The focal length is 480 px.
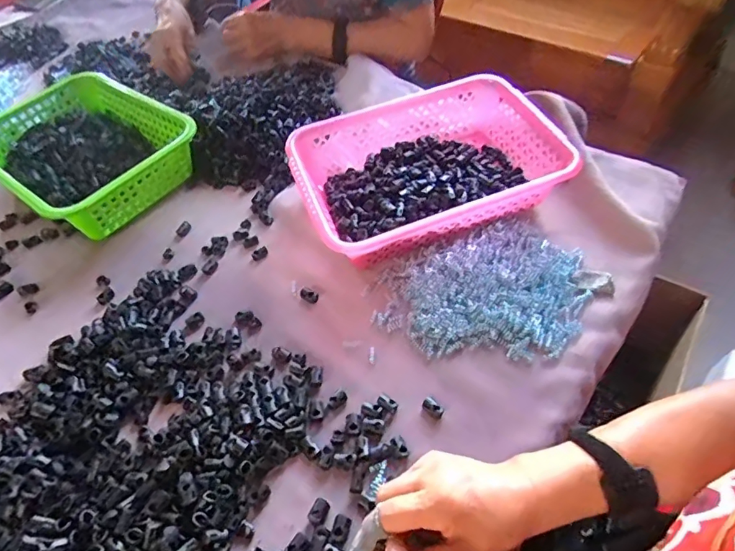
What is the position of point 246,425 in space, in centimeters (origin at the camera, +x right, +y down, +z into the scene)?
(-11.2, 14.0, 44.1)

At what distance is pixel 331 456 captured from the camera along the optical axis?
16.71 inches

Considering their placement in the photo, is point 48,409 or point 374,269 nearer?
point 48,409

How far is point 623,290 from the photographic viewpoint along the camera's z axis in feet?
1.66

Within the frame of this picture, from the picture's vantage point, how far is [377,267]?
0.57 m

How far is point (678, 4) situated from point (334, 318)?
3.362 ft

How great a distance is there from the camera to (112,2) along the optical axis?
3.920ft

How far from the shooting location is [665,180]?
0.61m

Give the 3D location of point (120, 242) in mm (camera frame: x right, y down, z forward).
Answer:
(-324, -43, 622)

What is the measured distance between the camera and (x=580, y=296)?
0.51 meters

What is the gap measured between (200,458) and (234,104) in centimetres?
50.6

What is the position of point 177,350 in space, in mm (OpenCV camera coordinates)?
(-200, 80, 500)

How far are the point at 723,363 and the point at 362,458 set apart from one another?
25.80 inches

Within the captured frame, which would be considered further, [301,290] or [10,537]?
[301,290]

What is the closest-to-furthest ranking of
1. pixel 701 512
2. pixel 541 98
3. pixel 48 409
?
pixel 701 512 < pixel 48 409 < pixel 541 98

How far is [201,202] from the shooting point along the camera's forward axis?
657mm

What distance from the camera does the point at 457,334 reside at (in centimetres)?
48.7

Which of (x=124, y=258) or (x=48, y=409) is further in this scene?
(x=124, y=258)

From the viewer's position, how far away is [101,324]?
0.53 metres

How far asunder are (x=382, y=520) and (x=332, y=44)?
80.6 cm

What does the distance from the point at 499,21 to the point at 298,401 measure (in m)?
1.29

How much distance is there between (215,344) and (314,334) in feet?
0.35

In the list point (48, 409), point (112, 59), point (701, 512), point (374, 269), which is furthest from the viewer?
point (112, 59)
